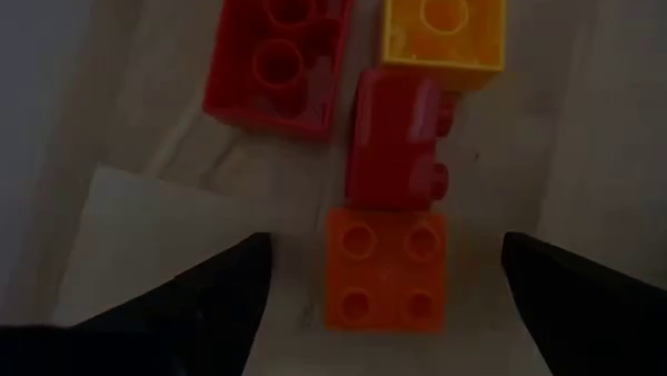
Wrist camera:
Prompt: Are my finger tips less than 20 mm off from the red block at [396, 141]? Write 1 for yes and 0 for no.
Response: 0

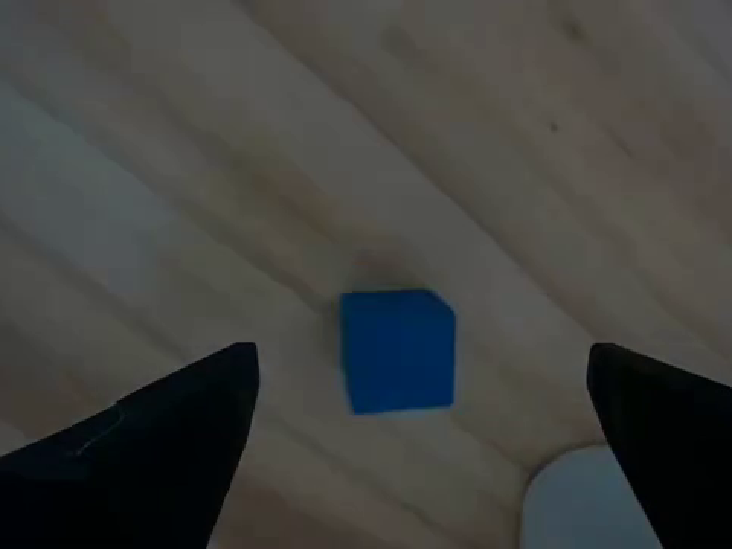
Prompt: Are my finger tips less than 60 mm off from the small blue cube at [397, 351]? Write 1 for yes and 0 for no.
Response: 1

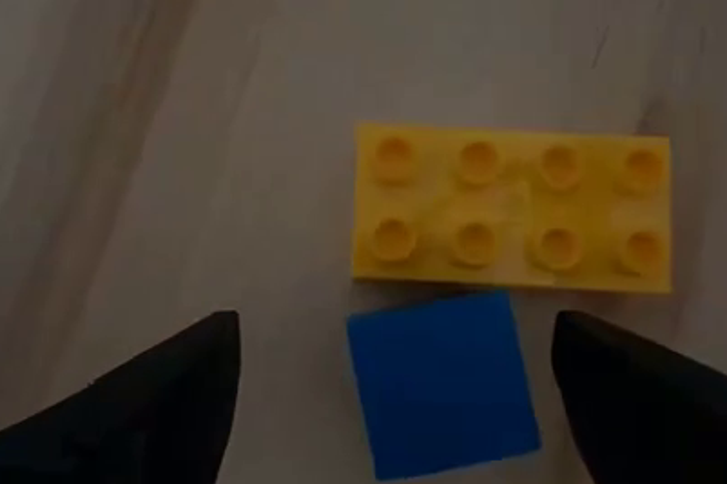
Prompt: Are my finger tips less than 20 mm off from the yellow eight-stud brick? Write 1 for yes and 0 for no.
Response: 0

